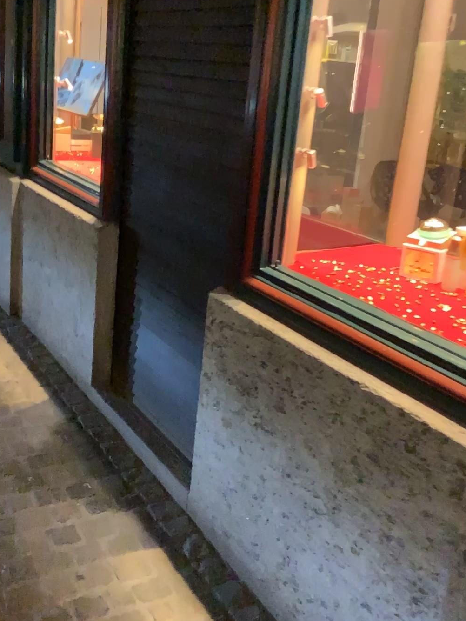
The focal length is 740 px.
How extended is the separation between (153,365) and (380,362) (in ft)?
4.10

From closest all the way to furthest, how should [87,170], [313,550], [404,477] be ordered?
1. [404,477]
2. [313,550]
3. [87,170]

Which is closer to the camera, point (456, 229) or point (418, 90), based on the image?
point (456, 229)

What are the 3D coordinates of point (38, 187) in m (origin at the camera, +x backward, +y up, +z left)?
(-3.43, 0.56, 0.89)

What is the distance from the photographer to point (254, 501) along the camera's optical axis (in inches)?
80.1

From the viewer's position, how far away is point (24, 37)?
3.68 m

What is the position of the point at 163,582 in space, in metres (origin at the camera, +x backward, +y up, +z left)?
(-2.08, -0.75, 0.19)

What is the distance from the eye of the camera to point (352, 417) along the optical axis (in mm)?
1645

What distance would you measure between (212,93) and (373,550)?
1395 millimetres

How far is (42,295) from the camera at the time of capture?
3.50 m

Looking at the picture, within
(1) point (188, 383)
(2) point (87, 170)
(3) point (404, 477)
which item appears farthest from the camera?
(2) point (87, 170)

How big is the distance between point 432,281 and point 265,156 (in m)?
0.57

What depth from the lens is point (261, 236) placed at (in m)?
2.04

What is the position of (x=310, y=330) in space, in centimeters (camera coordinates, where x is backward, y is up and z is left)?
(-181, -5, -19)

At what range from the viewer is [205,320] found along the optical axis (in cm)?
218

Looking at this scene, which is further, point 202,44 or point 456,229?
point 202,44

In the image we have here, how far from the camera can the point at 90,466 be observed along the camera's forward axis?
2602 mm

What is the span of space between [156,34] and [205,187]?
627 mm

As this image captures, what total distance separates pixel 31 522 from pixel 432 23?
6.40 feet

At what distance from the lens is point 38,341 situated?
3.57 m

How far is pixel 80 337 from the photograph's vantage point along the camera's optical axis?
10.5 ft

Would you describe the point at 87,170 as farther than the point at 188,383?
Yes

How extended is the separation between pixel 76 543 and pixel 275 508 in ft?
2.11
